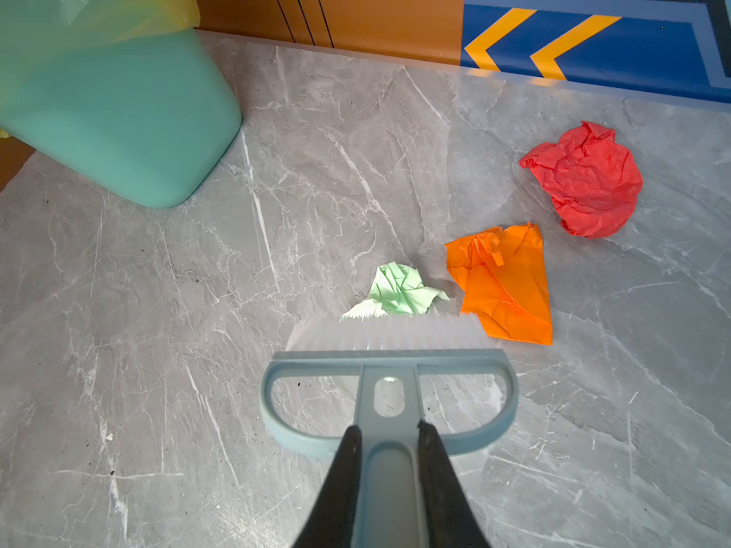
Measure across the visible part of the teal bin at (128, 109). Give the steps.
Physical size ~ 15.6 cm
Opposite edges: (82, 174), (163, 34)
Size in pixels = sqrt((163 - 82)**2 + (174 - 34)**2) = 162 px
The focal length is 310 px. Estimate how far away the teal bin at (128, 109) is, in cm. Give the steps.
Depth = focal length * physical size / size in pixels = 310 * 15.6 / 162 = 29.9 cm
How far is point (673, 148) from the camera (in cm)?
31.2
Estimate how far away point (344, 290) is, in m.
0.315
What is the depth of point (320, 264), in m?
0.329
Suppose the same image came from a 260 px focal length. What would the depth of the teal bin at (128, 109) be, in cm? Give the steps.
Depth = focal length * physical size / size in pixels = 260 * 15.6 / 162 = 25.0 cm
